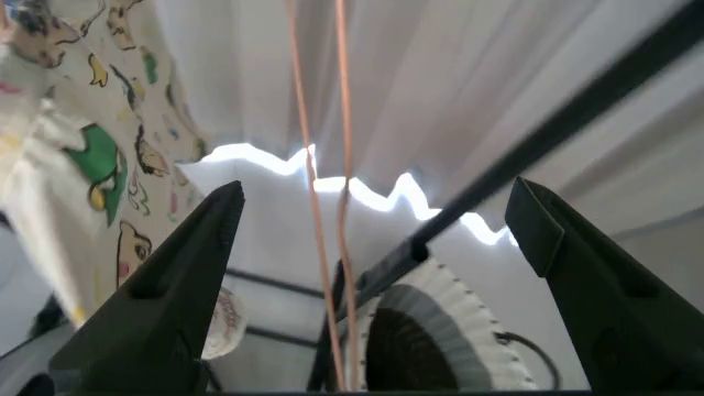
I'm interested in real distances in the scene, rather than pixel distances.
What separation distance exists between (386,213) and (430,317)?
41.7 centimetres

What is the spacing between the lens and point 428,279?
83.6cm

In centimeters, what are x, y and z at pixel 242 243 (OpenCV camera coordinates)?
(-33.6, 14.3, 113.4)

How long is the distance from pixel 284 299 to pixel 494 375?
1.970 ft

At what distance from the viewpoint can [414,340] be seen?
97.3 cm

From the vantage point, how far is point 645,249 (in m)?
1.117

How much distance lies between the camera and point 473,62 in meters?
0.705

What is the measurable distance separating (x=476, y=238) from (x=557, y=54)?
77.6cm

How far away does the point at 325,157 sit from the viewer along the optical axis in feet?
3.742

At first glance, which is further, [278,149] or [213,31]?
[278,149]

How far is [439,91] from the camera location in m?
0.801

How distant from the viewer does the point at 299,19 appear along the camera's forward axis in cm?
71.0

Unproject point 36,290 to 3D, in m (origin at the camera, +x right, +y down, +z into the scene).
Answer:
(-0.853, 0.253, 0.966)

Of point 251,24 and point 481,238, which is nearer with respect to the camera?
point 251,24

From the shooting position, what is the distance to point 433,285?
2.776 ft

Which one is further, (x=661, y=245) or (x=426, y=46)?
(x=661, y=245)

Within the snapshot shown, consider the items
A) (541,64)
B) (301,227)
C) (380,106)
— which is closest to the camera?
(541,64)

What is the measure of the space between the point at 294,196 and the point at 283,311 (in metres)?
0.378

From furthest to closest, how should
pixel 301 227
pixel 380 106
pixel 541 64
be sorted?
1. pixel 301 227
2. pixel 380 106
3. pixel 541 64

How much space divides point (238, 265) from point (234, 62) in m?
0.593

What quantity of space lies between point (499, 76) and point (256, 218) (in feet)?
2.694

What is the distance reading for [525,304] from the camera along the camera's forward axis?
4.163 ft

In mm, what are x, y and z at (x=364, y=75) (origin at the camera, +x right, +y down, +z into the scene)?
(36, -281, 816)
